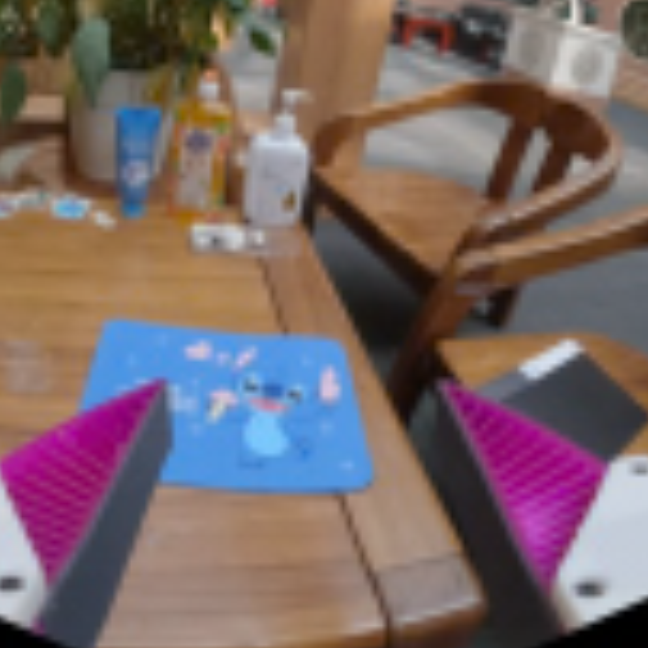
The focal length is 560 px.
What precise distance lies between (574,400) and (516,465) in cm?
64.7

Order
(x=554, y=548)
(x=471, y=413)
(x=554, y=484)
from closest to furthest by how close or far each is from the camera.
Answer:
(x=554, y=548), (x=554, y=484), (x=471, y=413)

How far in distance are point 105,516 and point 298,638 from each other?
0.311 metres

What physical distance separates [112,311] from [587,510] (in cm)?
51.0

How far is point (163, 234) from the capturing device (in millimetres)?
623

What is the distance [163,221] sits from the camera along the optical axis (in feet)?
2.101

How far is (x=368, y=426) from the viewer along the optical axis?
1.610 ft

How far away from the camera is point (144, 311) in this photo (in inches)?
21.32

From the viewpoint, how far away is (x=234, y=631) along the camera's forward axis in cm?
34.8

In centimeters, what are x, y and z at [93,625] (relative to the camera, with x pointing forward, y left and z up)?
(8.9, 4.2, -6.2)

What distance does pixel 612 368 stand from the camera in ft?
2.474

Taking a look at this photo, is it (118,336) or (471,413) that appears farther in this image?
(118,336)

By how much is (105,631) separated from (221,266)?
1.313 ft

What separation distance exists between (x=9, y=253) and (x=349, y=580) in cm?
48.6

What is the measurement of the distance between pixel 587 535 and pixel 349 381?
428mm

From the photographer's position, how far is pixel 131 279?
1.864 feet

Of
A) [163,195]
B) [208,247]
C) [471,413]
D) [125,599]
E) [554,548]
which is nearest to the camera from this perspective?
[554,548]

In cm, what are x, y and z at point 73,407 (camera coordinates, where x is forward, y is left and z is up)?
(45.2, 21.3, -8.2)

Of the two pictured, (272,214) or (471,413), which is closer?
(471,413)

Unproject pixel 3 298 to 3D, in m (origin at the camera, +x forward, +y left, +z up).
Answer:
(0.519, 0.331, 0.010)

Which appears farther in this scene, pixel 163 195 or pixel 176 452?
pixel 163 195

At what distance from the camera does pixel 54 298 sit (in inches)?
20.98

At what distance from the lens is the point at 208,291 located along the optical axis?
57.4 centimetres
